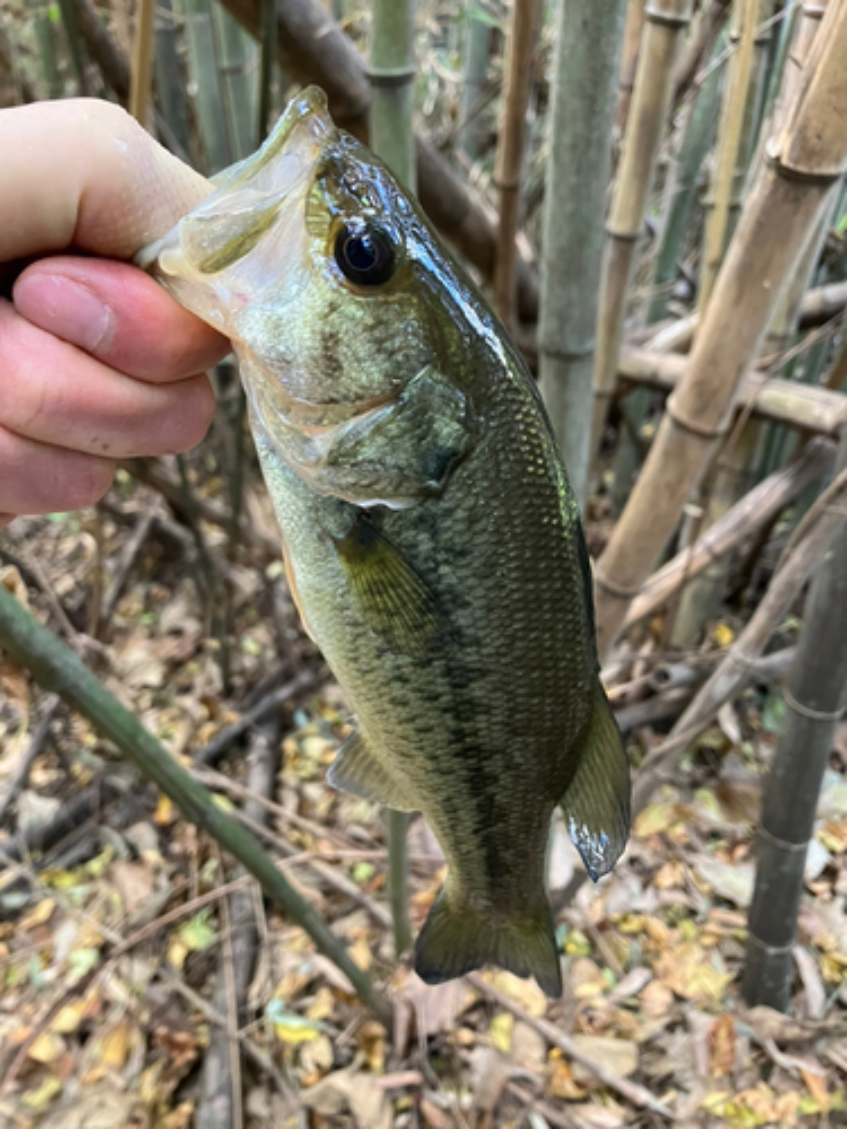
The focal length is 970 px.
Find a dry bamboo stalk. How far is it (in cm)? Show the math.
Location: (732, 527)
Edge pixels: (624, 622), (832, 443)
Span in pixels = sqrt((832 - 624)^2 + (622 - 443)^2) = 274 px
Real span ≈ 15.2 cm
Distance = focal length * real span / span in pixels = 970 * 15.2 / 274 = 53.8 cm
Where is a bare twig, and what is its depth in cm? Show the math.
Location: (572, 1051)
Edge pixels: (466, 976), (671, 1118)
Span in pixels = sqrt((671 - 466)^2 + (1118 - 976)^2) = 249 px
Real span ≈ 12.0 cm
Distance = focal length * real span / span in pixels = 970 * 12.0 / 249 = 46.7 cm
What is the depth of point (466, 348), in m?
0.251
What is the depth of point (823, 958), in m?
0.539
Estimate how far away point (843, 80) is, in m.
0.285
